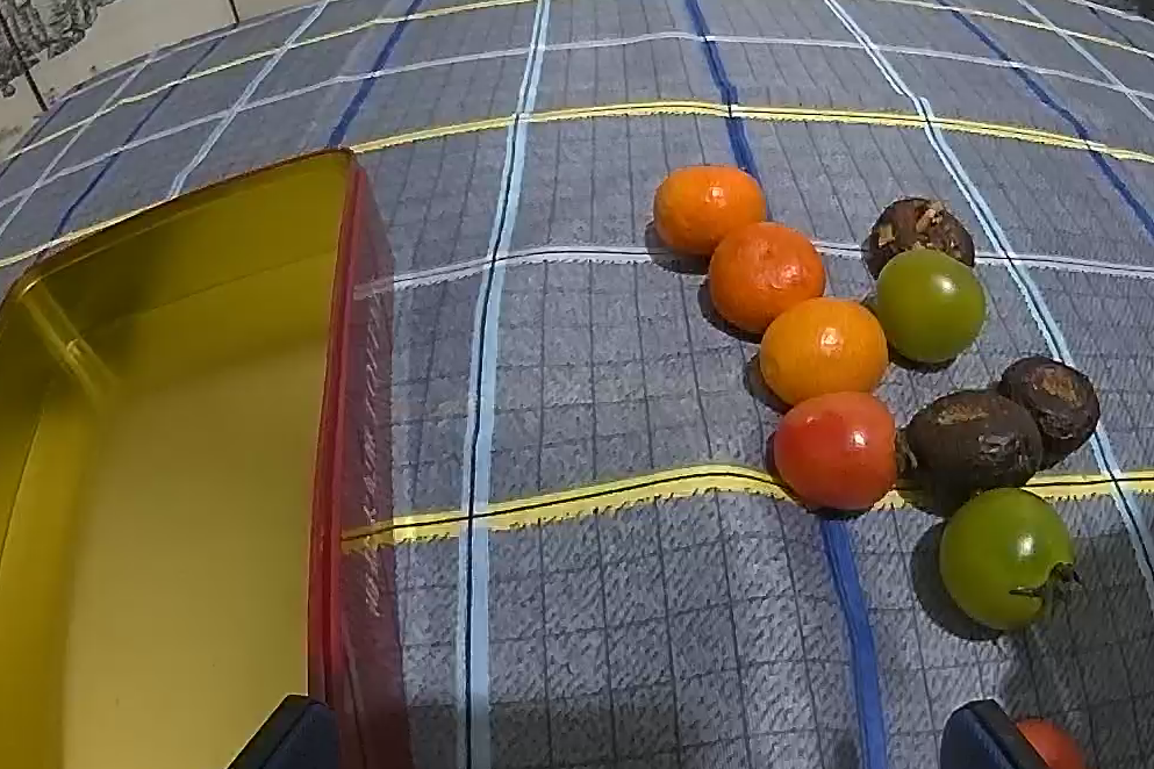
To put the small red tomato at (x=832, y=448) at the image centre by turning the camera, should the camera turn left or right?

right

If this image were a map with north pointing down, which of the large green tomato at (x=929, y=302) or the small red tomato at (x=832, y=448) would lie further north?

the small red tomato

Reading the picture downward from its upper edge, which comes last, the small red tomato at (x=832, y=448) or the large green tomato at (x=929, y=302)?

the small red tomato

